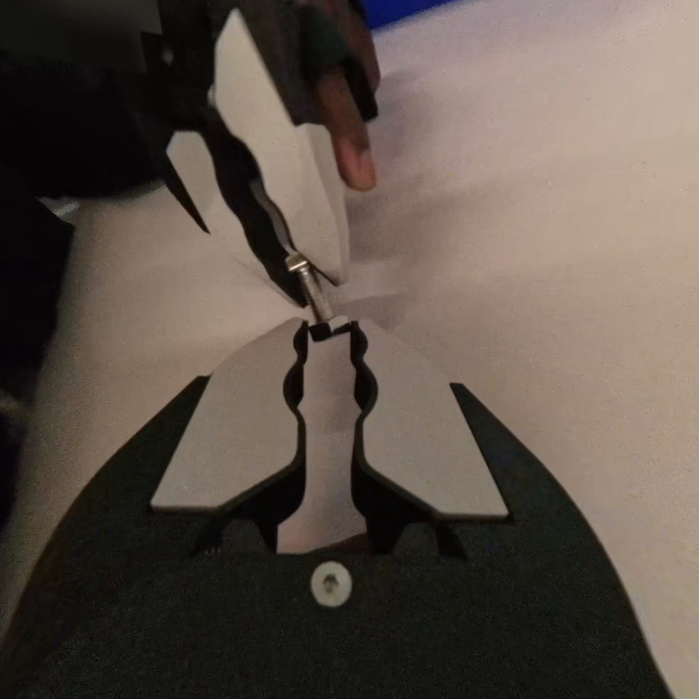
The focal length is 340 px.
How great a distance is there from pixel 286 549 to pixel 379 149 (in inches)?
8.81

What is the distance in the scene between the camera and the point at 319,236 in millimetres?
126

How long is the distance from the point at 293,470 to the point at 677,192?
19.9 centimetres

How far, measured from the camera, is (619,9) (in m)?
0.197

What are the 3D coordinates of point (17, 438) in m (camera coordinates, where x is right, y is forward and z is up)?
(-0.216, 0.211, -0.057)

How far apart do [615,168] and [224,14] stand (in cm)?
17.7

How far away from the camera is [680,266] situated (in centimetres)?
14.7

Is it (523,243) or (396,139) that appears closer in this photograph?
(523,243)

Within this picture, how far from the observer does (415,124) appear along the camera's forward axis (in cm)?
20.9

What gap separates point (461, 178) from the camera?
188mm

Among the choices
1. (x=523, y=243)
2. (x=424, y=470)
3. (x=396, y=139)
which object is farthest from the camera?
(x=396, y=139)

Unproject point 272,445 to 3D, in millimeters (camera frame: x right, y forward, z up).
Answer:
(-17, 73, -20)

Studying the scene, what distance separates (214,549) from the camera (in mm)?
62

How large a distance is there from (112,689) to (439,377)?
0.082m

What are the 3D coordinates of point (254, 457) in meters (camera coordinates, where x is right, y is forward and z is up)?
(-0.020, 0.070, -0.022)

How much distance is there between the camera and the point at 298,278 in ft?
0.450

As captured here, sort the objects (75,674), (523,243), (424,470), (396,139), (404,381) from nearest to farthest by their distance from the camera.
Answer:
1. (75,674)
2. (424,470)
3. (404,381)
4. (523,243)
5. (396,139)

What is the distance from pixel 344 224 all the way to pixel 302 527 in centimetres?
12.9

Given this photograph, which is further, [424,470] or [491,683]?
[424,470]

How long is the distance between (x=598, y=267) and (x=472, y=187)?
0.072 meters

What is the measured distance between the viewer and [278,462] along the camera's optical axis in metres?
0.070

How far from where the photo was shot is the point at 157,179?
0.264 meters

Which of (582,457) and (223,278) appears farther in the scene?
(223,278)
